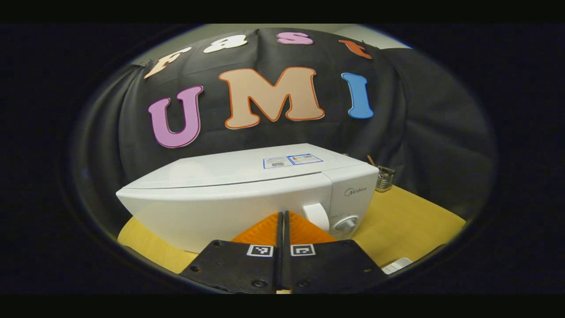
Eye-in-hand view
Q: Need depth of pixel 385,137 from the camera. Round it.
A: About 0.52 metres from the camera.
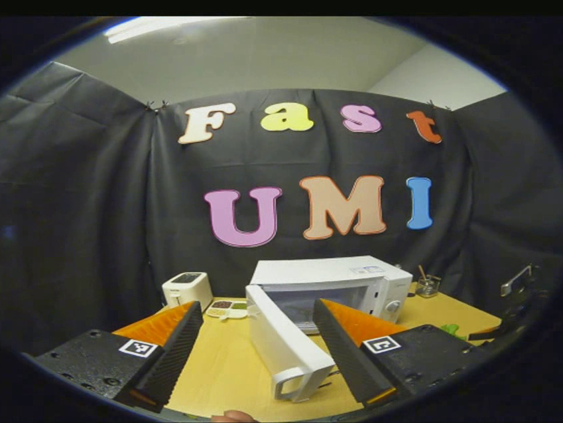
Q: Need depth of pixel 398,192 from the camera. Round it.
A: About 0.79 metres from the camera.
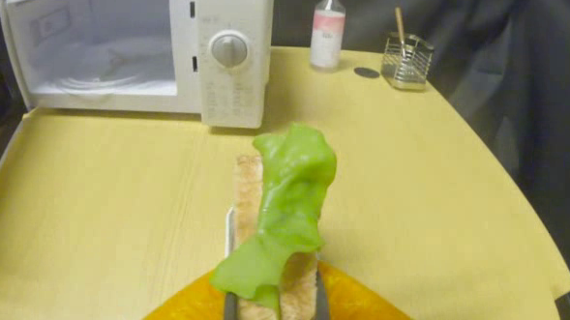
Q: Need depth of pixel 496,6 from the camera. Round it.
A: About 0.58 metres from the camera.
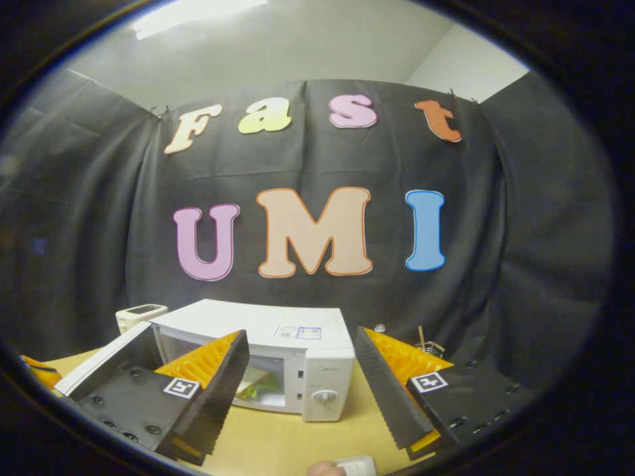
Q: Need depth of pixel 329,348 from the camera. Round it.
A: About 0.31 metres from the camera.
